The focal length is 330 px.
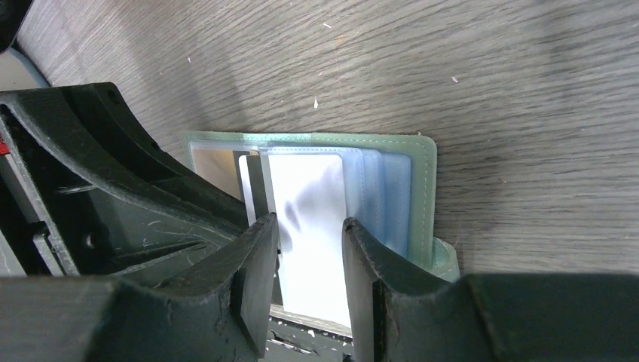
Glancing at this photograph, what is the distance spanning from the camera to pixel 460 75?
11.1cm

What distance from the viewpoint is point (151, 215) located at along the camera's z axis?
0.141 m

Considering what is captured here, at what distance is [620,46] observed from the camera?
86mm

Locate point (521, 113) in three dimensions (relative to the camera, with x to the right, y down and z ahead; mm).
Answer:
(66, -23, 104)

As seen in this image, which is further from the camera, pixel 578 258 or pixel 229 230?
pixel 229 230

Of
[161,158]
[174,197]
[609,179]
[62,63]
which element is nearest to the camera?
[609,179]

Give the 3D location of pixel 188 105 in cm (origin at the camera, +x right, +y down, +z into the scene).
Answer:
(-8.1, -5.0, 20.6)

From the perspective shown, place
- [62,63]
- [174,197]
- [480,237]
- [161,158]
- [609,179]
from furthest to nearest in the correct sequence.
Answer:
1. [62,63]
2. [161,158]
3. [174,197]
4. [480,237]
5. [609,179]

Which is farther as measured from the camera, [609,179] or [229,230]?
[229,230]

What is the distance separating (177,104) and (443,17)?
0.558ft

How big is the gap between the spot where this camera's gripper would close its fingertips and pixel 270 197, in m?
0.028

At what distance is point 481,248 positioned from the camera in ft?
0.406

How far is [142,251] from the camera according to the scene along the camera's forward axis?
147 millimetres

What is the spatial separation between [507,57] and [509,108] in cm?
1.6

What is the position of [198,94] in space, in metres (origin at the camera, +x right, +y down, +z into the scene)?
(-0.071, -0.055, 0.197)

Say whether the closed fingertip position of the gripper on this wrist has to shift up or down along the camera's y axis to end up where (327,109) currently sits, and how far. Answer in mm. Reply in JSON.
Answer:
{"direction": "up", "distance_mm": 52}

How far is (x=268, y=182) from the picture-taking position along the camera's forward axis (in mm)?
163

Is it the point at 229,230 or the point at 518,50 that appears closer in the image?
the point at 518,50

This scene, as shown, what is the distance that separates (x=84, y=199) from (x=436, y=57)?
0.149m

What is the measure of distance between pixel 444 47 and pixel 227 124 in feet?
0.407

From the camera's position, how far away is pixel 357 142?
0.463 feet

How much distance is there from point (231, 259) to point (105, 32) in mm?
241

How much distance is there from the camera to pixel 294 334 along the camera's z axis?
212 mm

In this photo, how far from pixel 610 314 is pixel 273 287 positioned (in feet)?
0.550

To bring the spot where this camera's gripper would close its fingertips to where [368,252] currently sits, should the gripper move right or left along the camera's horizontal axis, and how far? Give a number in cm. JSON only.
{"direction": "right", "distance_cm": 1.9}

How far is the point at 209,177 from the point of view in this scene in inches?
8.22

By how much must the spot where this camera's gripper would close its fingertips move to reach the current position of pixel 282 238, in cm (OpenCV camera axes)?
(-1.4, 1.0, 2.2)
